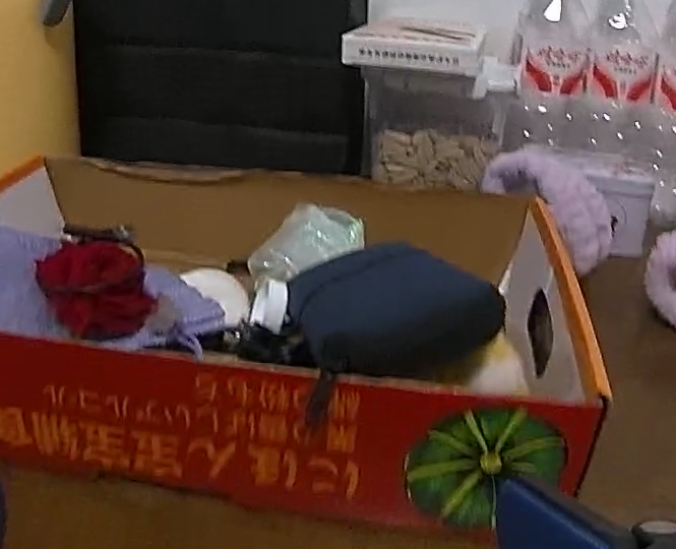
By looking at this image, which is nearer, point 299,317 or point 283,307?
point 299,317

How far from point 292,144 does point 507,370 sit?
36.0cm

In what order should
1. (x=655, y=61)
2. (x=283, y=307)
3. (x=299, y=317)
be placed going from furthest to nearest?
(x=655, y=61), (x=283, y=307), (x=299, y=317)

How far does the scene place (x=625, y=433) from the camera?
35.9 centimetres

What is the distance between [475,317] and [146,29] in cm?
45.9

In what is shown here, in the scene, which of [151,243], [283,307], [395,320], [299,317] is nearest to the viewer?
[395,320]

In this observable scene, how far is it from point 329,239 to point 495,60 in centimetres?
33.0

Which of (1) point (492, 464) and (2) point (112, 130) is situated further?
(2) point (112, 130)

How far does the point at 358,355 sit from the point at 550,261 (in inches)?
6.59

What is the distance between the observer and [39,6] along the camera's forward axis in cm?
47.9

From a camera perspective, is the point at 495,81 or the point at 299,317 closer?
the point at 299,317

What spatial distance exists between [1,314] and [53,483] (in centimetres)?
8.2

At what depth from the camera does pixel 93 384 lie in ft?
0.897

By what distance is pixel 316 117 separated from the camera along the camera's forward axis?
598 millimetres

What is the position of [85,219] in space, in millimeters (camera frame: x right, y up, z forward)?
(-173, 39, 501)

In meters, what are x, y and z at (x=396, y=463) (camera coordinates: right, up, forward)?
(0.022, -0.069, 0.272)

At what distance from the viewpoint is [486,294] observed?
10.45 inches

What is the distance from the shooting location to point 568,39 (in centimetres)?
61.7

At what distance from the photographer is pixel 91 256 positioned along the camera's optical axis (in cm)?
34.9

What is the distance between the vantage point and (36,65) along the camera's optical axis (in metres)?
0.496

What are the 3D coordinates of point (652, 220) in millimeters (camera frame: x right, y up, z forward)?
(291, 51, 656)

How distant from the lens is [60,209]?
19.65 inches

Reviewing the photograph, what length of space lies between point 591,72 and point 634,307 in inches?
8.98
